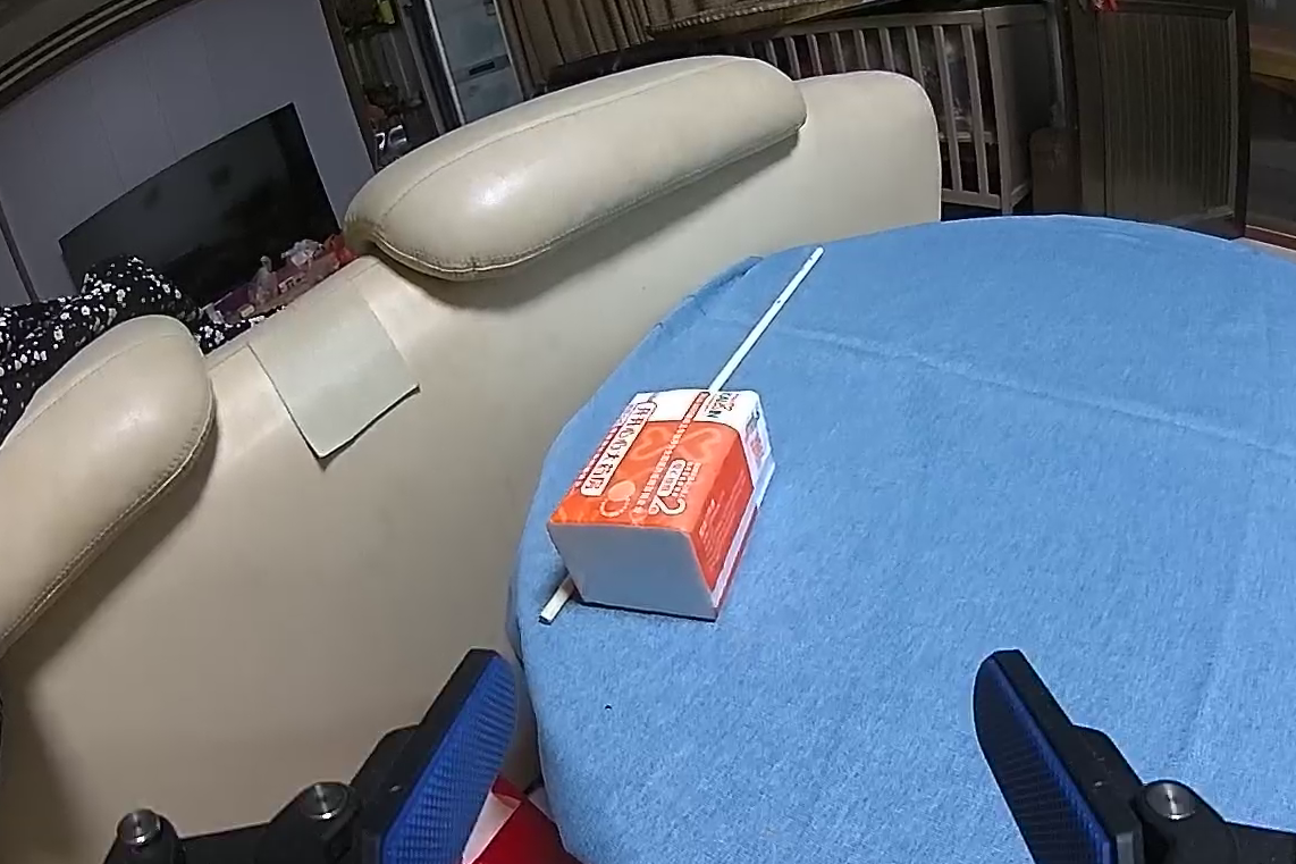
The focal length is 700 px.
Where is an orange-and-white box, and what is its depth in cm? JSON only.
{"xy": [656, 522], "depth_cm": 37.0}
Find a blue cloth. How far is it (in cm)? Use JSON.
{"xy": [1153, 461], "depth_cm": 43.5}
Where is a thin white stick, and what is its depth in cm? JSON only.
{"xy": [807, 267], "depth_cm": 79.1}
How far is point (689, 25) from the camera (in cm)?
233.9
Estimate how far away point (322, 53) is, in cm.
312.8
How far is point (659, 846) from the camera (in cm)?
29.7
